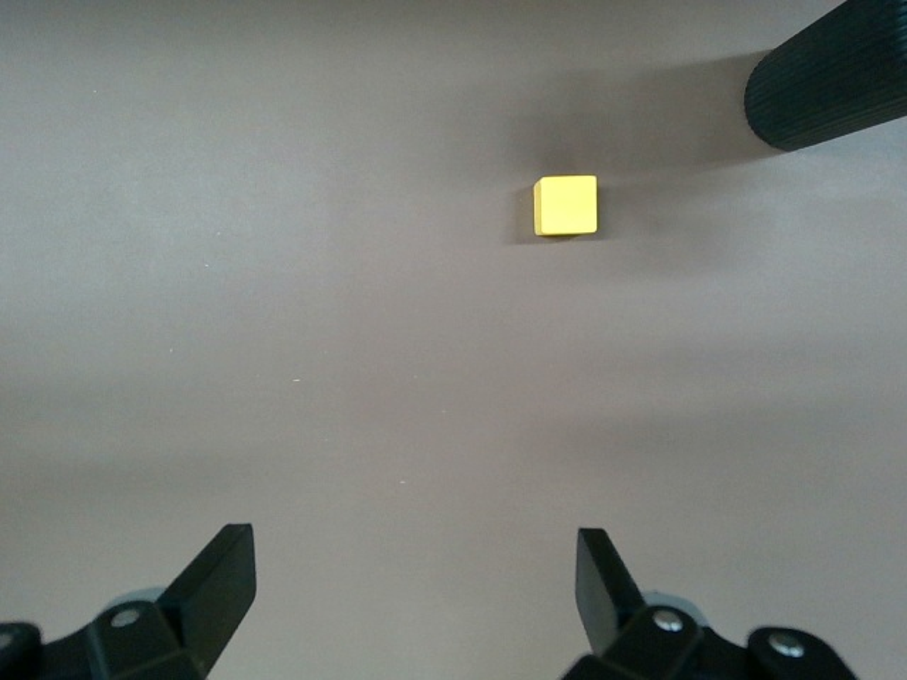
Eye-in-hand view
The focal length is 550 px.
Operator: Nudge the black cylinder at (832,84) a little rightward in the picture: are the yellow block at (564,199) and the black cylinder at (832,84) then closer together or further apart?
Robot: Further apart
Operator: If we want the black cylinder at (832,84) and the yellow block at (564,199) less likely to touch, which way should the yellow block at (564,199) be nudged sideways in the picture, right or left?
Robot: Left
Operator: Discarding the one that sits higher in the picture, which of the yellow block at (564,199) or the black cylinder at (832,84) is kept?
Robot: The yellow block
